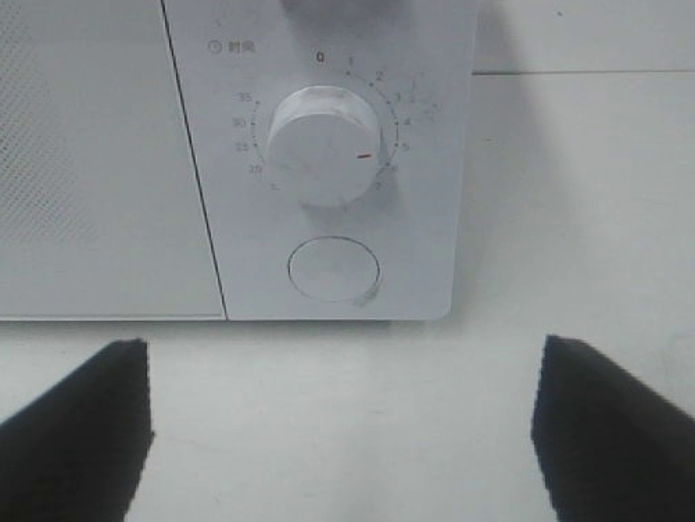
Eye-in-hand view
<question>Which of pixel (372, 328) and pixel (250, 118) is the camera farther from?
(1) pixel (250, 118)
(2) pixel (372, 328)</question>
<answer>(2) pixel (372, 328)</answer>
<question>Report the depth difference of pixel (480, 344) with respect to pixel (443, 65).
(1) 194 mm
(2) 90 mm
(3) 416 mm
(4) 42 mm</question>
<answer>(2) 90 mm</answer>
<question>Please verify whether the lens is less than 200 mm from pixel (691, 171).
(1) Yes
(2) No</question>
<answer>(2) No</answer>
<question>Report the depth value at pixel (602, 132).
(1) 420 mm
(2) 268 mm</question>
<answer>(1) 420 mm</answer>
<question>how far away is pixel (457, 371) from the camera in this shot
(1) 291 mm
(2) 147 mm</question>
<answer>(1) 291 mm</answer>
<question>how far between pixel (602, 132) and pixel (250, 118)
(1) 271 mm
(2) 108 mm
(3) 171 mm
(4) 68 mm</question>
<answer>(1) 271 mm</answer>
